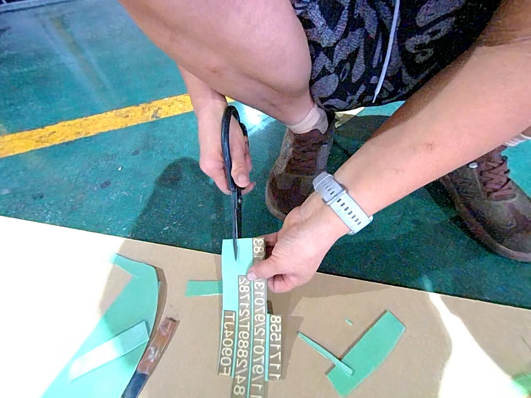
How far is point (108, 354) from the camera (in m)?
0.289
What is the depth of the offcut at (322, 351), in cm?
27.7
